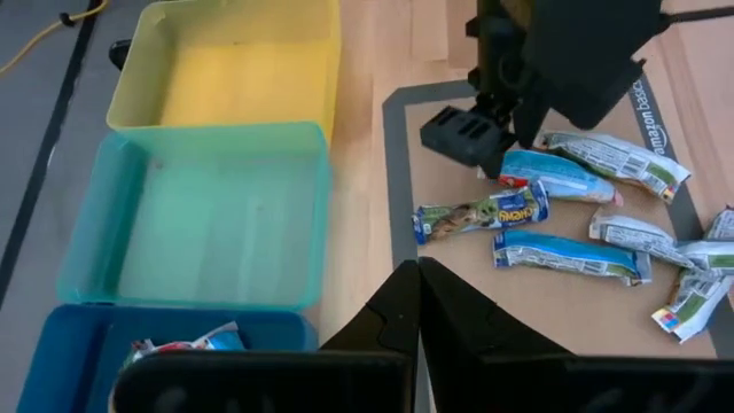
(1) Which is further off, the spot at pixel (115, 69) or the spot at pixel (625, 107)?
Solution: spot at pixel (115, 69)
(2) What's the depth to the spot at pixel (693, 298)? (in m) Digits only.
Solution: 0.310
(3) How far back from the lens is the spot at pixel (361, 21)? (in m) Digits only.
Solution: 0.499
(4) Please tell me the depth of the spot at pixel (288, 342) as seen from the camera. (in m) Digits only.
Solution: 0.366
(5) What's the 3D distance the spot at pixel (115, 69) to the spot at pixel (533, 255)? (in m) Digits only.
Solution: 2.104
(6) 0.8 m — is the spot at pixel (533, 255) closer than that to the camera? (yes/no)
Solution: yes
